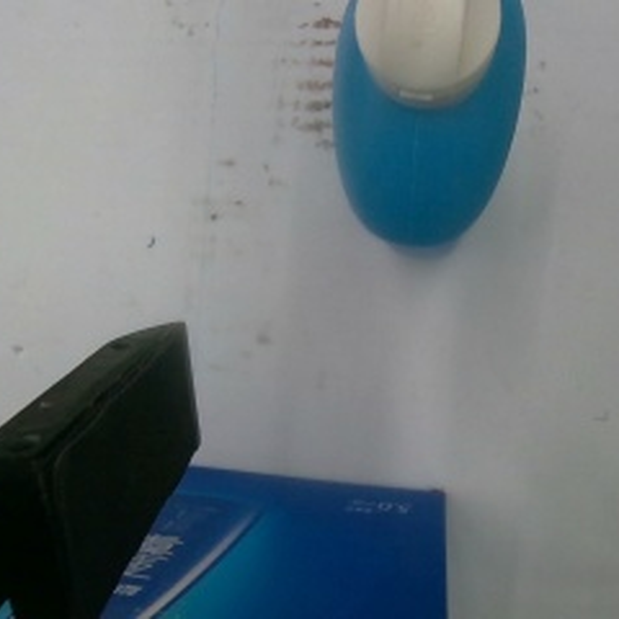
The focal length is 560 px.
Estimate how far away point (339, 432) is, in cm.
32.7
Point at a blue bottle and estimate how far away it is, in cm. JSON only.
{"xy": [432, 52], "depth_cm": 12.3}
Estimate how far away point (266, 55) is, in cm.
31.4
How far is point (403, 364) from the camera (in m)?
0.32
